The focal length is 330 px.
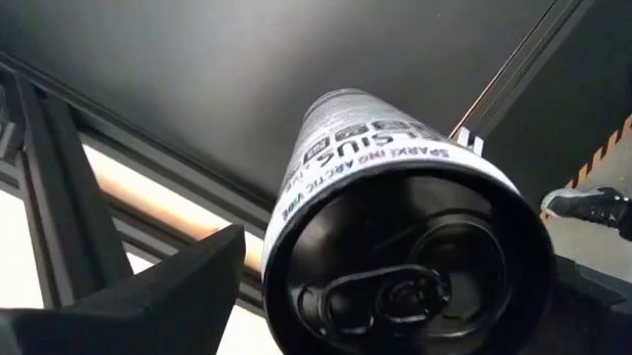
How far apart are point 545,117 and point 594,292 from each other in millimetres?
189

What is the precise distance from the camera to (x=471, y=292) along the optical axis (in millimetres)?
71

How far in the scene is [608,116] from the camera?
21.3cm

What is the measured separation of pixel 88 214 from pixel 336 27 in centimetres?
15.7

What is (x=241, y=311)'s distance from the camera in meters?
0.253

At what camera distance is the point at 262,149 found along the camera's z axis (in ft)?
0.723

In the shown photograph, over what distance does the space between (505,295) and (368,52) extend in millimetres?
162

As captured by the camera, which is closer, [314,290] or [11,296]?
[314,290]

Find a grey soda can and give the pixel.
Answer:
(401,188)

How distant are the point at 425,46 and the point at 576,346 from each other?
17.3 centimetres

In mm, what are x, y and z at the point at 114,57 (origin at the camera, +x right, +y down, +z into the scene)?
(-123, -73, 203)

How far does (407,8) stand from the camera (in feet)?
0.619

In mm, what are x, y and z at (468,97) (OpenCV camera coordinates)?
(94, -49, 204)

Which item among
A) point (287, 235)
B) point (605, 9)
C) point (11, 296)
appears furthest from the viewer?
point (11, 296)

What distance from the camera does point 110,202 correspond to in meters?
0.221

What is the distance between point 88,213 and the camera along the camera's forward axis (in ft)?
0.427

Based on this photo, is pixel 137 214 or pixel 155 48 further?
pixel 137 214

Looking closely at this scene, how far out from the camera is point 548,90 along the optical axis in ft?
0.671
